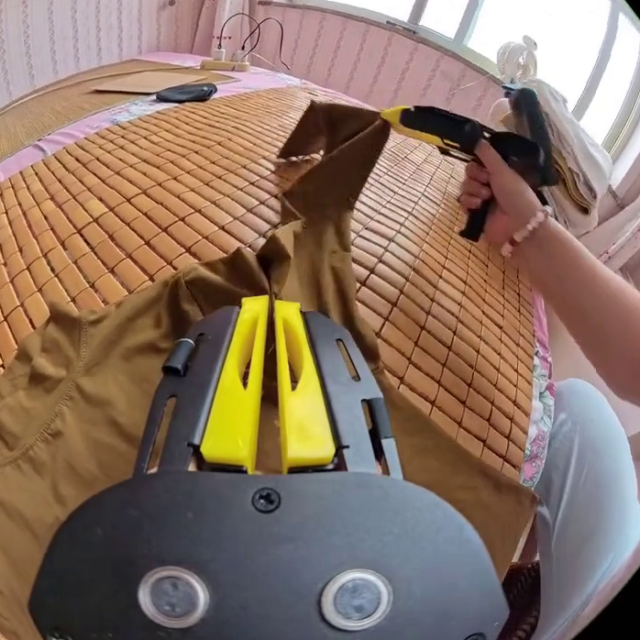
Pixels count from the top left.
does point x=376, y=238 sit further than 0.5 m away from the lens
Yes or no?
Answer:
no
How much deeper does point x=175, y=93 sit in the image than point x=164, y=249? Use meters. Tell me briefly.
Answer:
About 0.186 m further away.
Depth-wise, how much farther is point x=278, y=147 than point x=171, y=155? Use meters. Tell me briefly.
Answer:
0.087 m more distance.
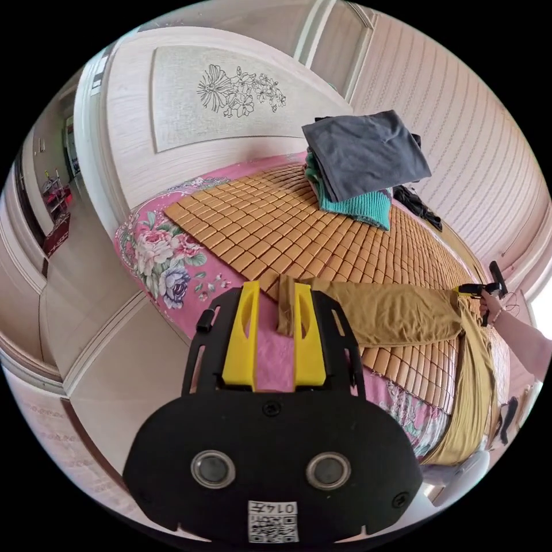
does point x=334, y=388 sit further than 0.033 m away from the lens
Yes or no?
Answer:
yes
